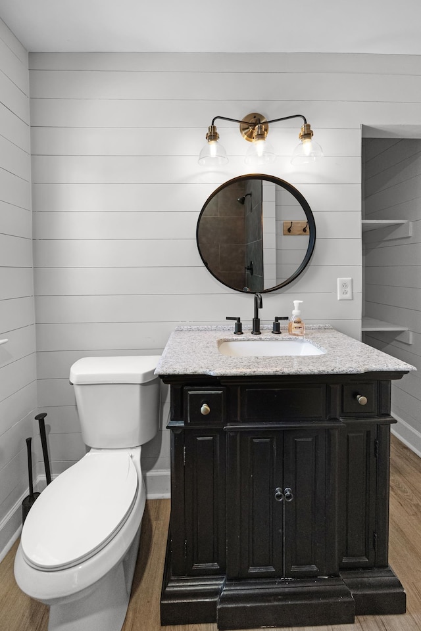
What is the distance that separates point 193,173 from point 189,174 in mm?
24

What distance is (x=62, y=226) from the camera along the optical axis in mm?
1992

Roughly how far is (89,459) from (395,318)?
7.39 feet

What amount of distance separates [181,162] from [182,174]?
2.5 inches

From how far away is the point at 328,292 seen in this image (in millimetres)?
2076

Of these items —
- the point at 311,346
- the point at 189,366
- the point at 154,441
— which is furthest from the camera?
the point at 154,441

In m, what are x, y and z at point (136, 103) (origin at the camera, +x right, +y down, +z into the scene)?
(-0.38, -1.10, 1.97)

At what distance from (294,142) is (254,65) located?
17.7 inches

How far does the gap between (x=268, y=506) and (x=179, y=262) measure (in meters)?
1.23

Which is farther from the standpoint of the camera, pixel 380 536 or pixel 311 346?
pixel 311 346

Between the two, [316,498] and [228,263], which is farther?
[228,263]

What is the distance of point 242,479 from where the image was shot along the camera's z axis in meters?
1.36

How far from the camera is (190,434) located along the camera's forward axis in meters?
1.36

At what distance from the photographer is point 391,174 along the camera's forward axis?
2.75 meters

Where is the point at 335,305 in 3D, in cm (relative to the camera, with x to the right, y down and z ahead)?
(68, -6, 208)

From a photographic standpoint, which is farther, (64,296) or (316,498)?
(64,296)

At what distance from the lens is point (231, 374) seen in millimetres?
1254

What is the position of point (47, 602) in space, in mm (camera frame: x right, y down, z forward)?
(-463, 817, 1083)

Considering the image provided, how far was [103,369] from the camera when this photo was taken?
5.64ft

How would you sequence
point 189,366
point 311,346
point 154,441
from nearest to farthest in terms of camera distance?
1. point 189,366
2. point 311,346
3. point 154,441

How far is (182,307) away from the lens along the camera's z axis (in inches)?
80.5

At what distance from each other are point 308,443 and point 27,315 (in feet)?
4.88

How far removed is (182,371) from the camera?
49.5 inches
